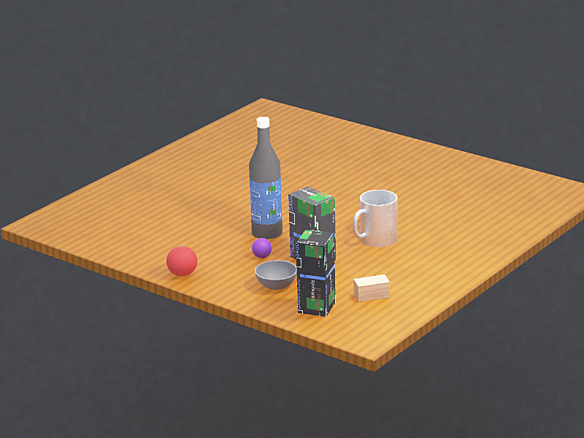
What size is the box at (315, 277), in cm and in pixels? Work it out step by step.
Actual span ~ 19.0 cm
Opposite edges: (314, 230), (316, 314)
Span in pixels = sqrt((316 - 314)**2 + (314 - 230)**2) = 84 px
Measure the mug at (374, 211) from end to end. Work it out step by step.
Actual span ~ 14.1 cm
Opposite edges: (374, 190), (374, 246)
Span in pixels = 246 - 190 = 56 px
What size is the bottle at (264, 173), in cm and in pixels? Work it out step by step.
Actual span ~ 30.8 cm
Opposite edges: (263, 117), (267, 238)
Span in pixels = sqrt((267 - 263)**2 + (238 - 117)**2) = 121 px
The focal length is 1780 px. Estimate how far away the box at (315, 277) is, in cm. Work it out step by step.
Depth = focal length * actual span / span in pixels = 1780 * 19.0 / 84 = 402.6 cm
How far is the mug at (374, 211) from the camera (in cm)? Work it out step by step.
Depth = focal length * actual span / span in pixels = 1780 * 14.1 / 56 = 448.2 cm
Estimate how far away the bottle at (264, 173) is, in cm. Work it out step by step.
Depth = focal length * actual span / span in pixels = 1780 * 30.8 / 121 = 453.1 cm
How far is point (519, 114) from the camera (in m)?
7.180
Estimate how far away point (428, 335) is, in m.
5.579
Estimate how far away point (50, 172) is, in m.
6.786
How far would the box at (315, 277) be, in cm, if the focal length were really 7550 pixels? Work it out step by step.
Depth = focal length * actual span / span in pixels = 7550 * 19.0 / 84 = 1707.7 cm
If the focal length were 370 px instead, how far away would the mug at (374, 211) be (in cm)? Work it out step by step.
Depth = focal length * actual span / span in pixels = 370 * 14.1 / 56 = 93.2 cm
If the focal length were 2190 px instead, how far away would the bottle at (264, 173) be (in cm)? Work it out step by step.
Depth = focal length * actual span / span in pixels = 2190 * 30.8 / 121 = 557.5 cm
